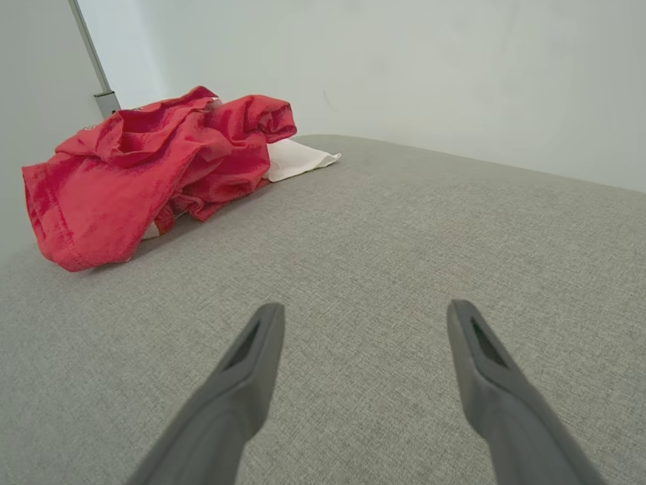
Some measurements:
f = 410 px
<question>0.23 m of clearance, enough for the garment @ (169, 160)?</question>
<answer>yes</answer>
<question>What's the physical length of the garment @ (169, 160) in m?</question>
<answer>Somewhere around 0.244 m.</answer>
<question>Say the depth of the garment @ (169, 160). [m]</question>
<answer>Estimated at 0.313 m.</answer>
